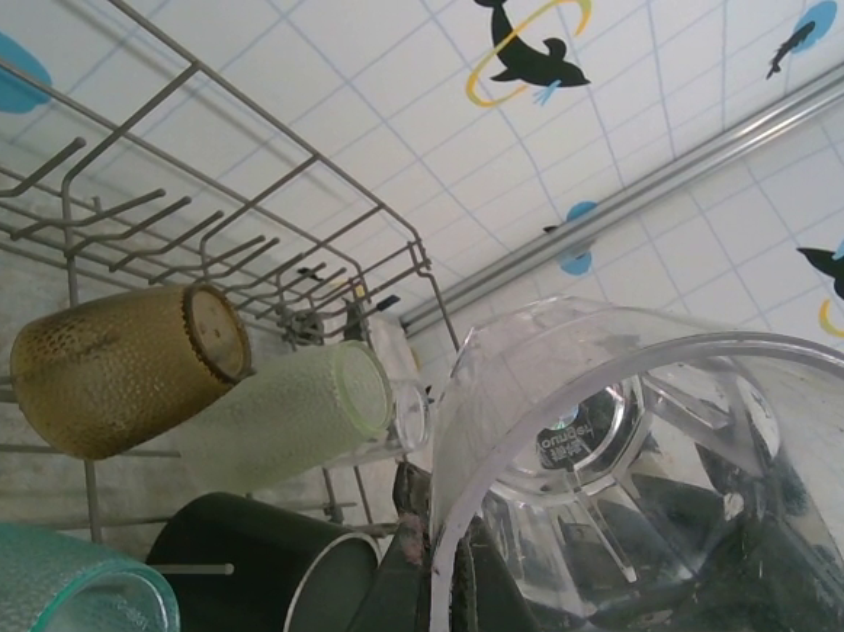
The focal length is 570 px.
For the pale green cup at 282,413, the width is 0.068m.
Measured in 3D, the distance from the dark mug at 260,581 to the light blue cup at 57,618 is 0.103m.
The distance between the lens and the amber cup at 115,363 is 0.236m.
